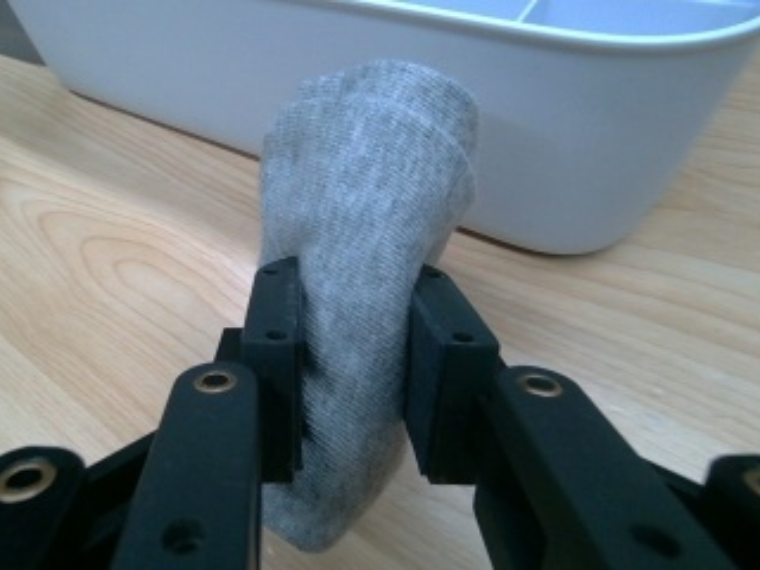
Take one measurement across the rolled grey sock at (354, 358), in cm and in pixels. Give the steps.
Physical span ≈ 7.9 cm
Endpoints: (343, 533), (375, 63)
Span in pixels = sqrt((375 - 343)^2 + (533 - 63)^2) = 471 px
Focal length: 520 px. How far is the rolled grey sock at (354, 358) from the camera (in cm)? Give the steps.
Distance = focal length * physical span / span in pixels = 520 * 7.9 / 471 = 8.7 cm
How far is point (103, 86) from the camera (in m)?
0.249
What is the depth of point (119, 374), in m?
0.169
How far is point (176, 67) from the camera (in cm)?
20.3
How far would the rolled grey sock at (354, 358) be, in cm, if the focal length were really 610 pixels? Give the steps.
Distance = focal length * physical span / span in pixels = 610 * 7.9 / 471 = 10.2 cm
